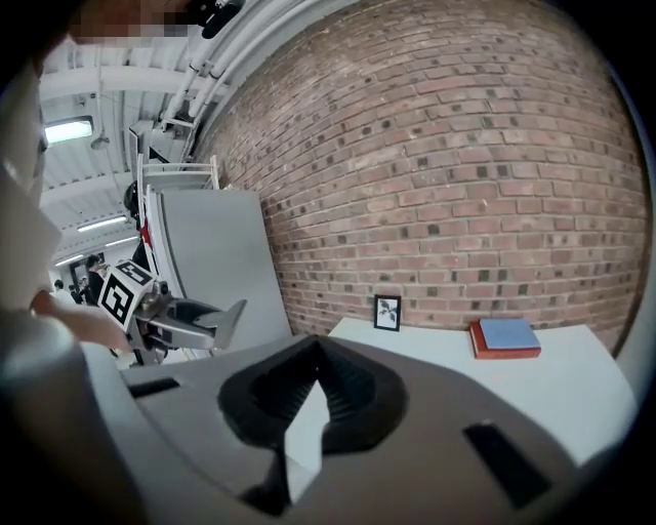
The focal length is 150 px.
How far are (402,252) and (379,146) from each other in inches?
16.30

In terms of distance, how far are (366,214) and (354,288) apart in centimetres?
33.7

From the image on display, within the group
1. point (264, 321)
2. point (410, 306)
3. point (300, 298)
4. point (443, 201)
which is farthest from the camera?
point (300, 298)

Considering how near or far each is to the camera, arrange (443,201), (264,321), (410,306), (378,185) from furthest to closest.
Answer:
(264,321)
(410,306)
(378,185)
(443,201)

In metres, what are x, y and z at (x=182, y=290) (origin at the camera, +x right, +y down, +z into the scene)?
(-0.548, 0.117, 0.484)

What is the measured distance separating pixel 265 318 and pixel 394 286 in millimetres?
685

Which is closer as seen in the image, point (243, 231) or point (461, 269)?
point (461, 269)

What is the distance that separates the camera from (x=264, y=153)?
78.0 centimetres

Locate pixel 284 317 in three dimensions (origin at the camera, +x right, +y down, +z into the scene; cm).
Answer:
(-23.8, 35.6, 93.1)

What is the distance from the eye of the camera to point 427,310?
544 mm

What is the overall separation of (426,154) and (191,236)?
3.071 ft

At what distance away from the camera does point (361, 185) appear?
0.566 m

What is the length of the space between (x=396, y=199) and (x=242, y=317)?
2.812 ft

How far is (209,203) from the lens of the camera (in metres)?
0.578

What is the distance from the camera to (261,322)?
791mm

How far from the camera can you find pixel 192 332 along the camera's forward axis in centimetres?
16.6

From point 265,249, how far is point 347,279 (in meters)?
0.477

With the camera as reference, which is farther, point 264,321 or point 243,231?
point 264,321

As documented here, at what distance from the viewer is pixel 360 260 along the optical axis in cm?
65.9

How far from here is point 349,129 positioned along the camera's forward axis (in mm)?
517

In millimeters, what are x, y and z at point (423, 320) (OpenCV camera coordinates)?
(427, 250, 560)

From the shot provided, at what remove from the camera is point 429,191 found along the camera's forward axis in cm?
44.2

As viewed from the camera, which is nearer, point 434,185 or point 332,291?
point 434,185
